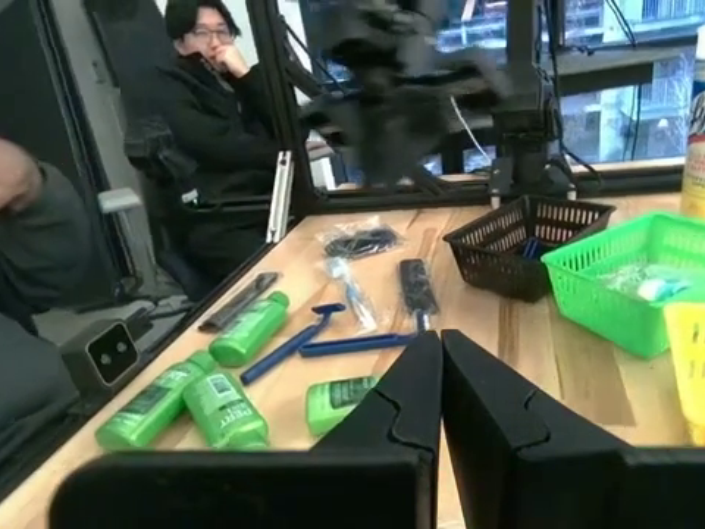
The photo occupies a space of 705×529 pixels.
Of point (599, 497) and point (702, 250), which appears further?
point (702, 250)

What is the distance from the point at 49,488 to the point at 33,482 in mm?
17

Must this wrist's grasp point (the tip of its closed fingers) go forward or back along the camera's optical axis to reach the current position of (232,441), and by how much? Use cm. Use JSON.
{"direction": "forward", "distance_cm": 20.2}

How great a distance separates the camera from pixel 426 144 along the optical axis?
1.205 ft

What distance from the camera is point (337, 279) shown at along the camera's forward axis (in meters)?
0.544

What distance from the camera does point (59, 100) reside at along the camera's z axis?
2.356m

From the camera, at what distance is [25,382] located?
0.658 metres

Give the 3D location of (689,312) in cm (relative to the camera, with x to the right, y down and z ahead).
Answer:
(20.9, 3.0, 27.6)

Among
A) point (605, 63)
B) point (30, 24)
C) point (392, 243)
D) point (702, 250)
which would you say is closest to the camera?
point (702, 250)

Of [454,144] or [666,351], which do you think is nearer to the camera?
[666,351]

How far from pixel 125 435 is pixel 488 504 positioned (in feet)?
1.072

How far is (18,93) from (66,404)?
2269 mm

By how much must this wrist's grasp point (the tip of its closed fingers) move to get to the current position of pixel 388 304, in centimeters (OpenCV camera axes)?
(1.5, 2.1, 36.5)

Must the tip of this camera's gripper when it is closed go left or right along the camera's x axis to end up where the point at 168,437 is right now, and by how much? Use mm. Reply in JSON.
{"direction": "left", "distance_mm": 153}

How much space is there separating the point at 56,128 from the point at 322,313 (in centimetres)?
247.1

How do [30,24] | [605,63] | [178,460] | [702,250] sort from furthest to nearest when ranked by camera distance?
[30,24] > [605,63] > [702,250] > [178,460]

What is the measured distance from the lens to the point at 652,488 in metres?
0.033

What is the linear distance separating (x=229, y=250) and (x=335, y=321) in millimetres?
967

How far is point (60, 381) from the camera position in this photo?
2.292 ft

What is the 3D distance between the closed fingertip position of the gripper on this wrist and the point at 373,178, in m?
0.279

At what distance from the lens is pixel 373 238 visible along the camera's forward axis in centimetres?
63.2

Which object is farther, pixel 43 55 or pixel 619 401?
pixel 43 55

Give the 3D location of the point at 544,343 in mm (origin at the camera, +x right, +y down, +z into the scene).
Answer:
(155, 63, 371)

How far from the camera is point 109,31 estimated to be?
2328 millimetres

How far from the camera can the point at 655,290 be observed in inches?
11.36

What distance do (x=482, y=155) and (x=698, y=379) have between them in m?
0.803

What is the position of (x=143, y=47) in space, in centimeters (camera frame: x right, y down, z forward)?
(-98.6, -103.0, 236.2)
